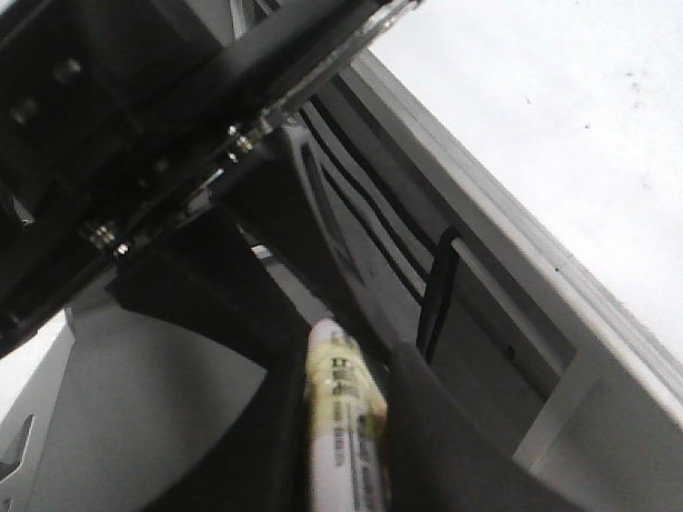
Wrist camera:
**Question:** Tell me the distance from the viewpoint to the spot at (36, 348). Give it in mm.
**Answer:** approx. 373 millimeters

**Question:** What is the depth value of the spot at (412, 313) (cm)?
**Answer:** approx. 58.6 centimeters

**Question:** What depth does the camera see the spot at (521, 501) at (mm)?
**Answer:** approx. 64 millimeters

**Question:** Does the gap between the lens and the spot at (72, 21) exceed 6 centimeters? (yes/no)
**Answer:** yes

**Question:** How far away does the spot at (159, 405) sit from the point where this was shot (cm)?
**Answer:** approx. 116.2 centimeters

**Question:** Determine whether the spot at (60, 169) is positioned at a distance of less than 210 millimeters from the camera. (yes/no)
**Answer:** yes

